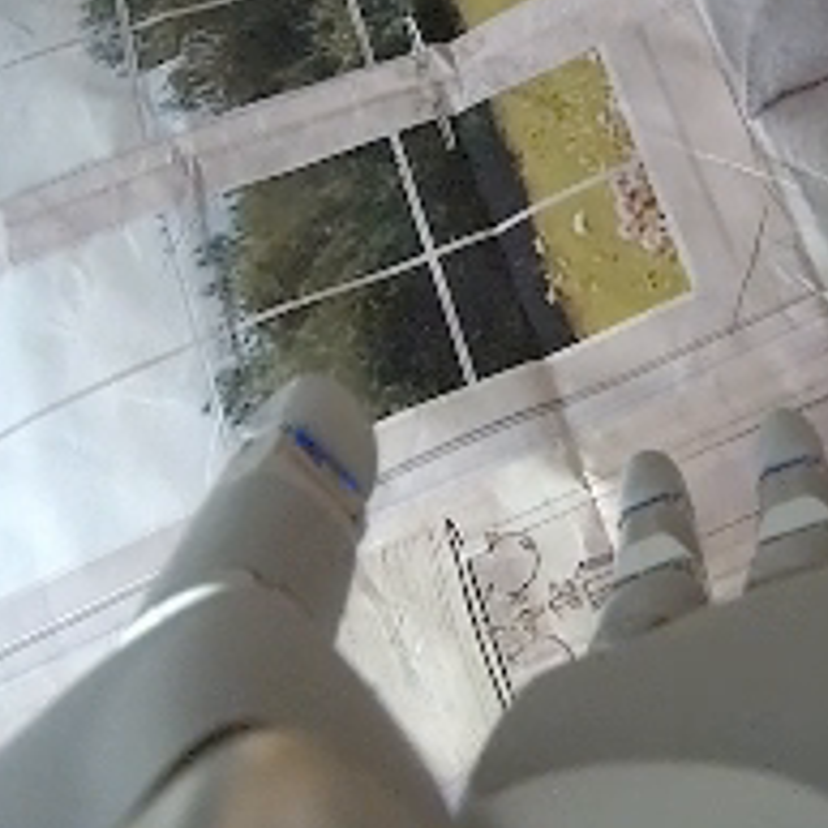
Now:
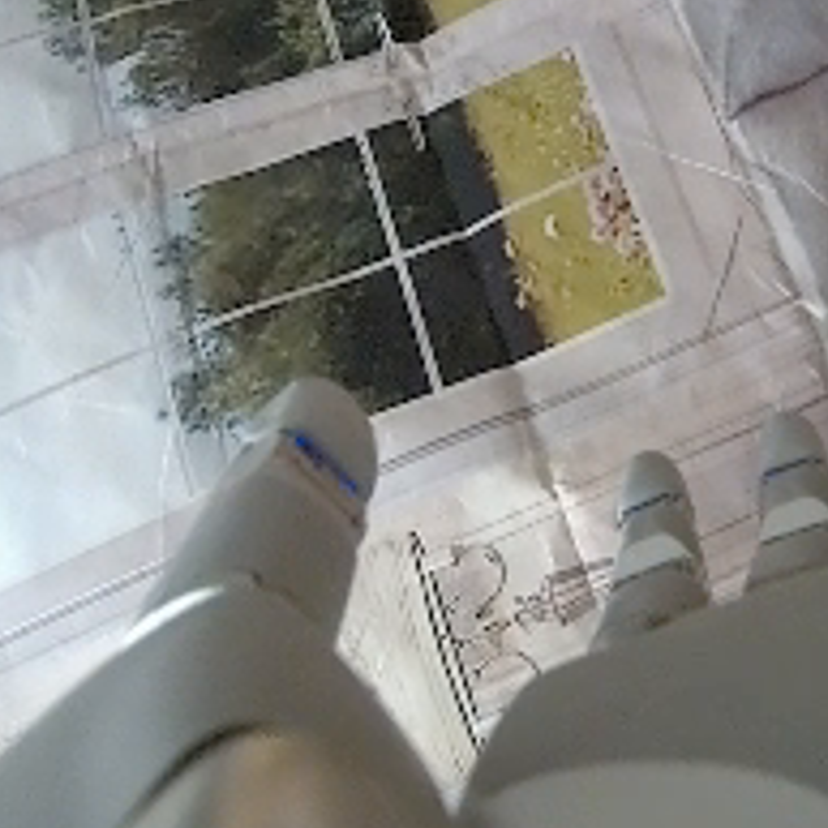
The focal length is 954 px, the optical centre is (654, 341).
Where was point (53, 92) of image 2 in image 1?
[96, 97]
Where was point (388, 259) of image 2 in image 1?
[422, 256]
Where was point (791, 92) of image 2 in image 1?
[813, 89]
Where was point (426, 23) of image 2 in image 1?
[456, 24]
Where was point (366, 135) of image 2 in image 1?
[399, 135]
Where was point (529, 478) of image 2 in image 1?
[561, 468]
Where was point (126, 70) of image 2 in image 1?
[166, 75]
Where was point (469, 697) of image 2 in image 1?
[508, 683]
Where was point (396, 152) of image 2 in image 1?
[428, 152]
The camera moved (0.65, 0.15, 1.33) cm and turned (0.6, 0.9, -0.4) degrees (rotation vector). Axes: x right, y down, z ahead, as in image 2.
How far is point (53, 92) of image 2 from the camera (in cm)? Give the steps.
Same point in image 1: (96, 97)
Lens distortion: small, but non-square pixels can throw off triangulation
Estimated depth ≈ 53.2 cm
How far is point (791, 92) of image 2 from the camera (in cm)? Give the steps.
Same point in image 1: (813, 89)
Lens distortion: small, but non-square pixels can throw off triangulation
Estimated depth ≈ 51.5 cm
